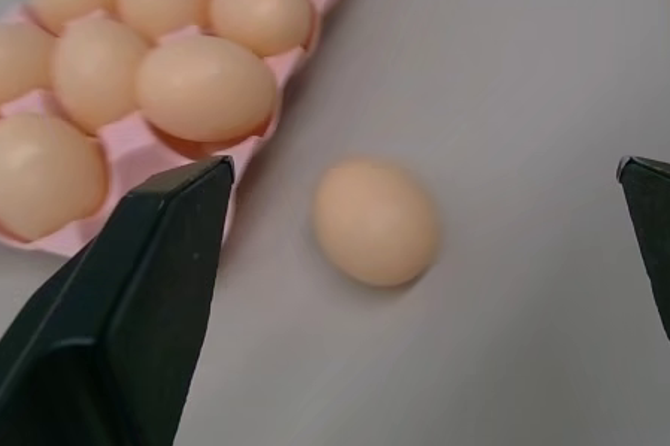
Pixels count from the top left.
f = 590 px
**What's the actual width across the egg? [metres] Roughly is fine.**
roughly 0.04 metres

